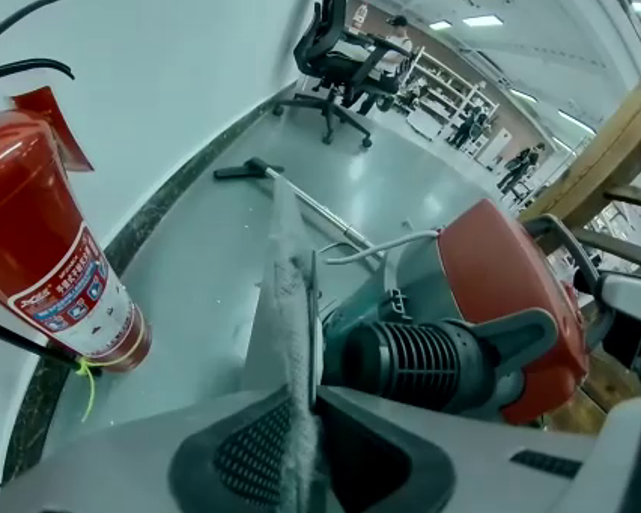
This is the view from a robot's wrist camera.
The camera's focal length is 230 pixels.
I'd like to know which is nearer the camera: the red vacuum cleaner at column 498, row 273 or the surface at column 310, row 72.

The red vacuum cleaner at column 498, row 273

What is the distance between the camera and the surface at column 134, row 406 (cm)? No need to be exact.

27 cm

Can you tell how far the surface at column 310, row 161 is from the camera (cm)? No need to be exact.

106 cm

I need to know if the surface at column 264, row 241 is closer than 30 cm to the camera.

No

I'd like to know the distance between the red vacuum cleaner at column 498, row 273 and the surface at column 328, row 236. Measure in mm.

603 mm

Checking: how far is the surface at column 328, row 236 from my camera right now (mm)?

734 mm

